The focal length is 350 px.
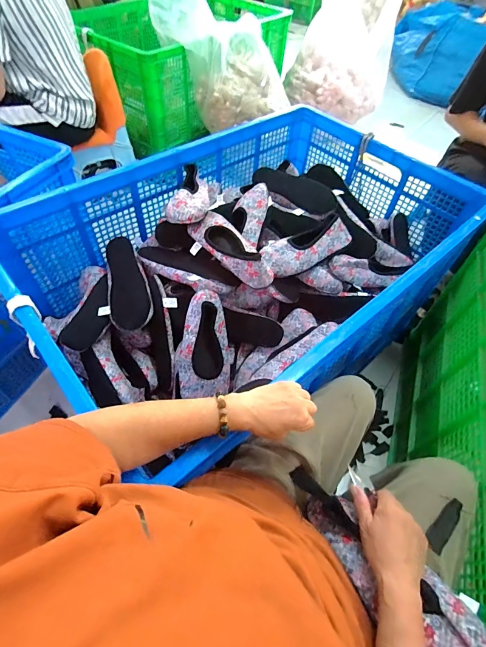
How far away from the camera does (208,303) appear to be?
703mm

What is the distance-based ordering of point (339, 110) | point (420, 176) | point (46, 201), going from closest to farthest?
point (46, 201), point (420, 176), point (339, 110)

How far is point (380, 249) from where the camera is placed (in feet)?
3.193

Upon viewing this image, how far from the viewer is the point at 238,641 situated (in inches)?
8.09

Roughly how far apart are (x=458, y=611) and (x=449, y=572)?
0.230ft

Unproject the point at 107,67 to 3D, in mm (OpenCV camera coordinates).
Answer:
(-521, -988, 1335)

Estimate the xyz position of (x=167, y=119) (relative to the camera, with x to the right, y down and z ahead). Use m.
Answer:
(-0.358, -0.975, 1.651)

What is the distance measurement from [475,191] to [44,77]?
1382mm

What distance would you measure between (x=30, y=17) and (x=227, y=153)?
74.5 cm

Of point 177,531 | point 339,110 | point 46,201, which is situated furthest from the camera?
point 339,110

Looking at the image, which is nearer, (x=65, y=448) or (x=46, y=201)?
(x=65, y=448)

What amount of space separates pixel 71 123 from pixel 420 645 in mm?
1650

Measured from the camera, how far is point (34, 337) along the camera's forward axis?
21.20 inches

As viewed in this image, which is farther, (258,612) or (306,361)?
(306,361)

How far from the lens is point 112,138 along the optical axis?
4.840 feet

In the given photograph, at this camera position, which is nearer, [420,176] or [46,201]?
[46,201]

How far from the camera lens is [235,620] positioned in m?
0.213

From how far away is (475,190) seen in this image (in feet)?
2.926

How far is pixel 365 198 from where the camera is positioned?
110.7cm

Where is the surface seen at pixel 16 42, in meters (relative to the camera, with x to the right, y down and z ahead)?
(-0.699, -0.868, 1.069)

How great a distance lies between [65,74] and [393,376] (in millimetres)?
1515

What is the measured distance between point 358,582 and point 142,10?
8.606 feet

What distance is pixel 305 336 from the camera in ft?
2.537
